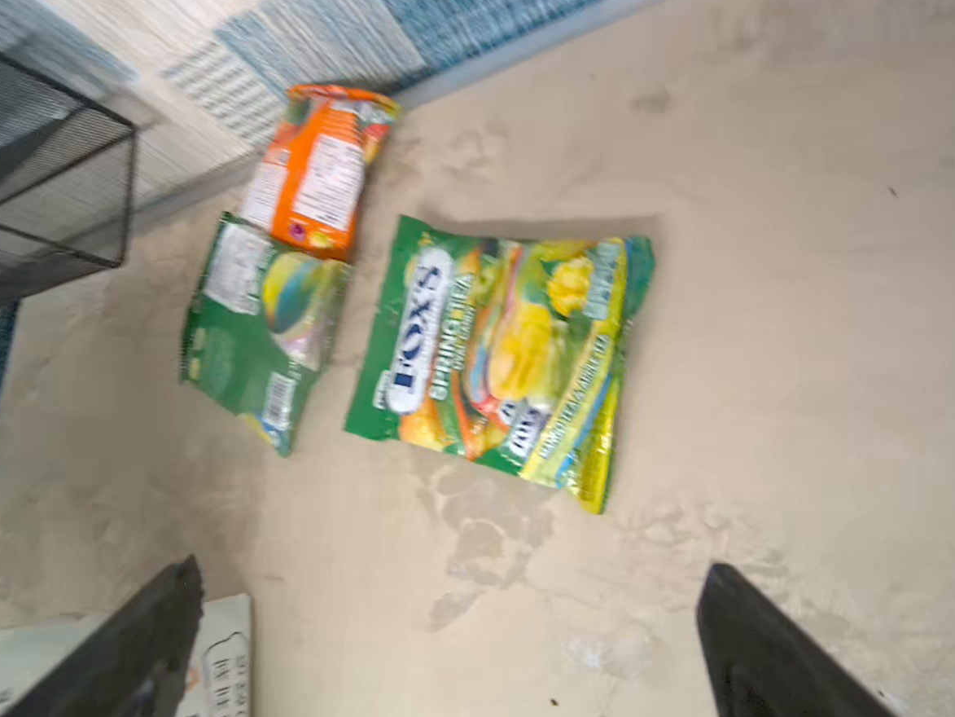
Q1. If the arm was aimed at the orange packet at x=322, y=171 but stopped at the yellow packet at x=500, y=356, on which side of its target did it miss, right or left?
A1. right

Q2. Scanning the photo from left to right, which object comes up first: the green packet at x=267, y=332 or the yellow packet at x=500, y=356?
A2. the green packet

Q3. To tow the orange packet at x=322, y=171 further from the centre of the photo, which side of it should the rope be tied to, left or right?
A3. left

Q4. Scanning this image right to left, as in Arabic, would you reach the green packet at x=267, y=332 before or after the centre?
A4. after

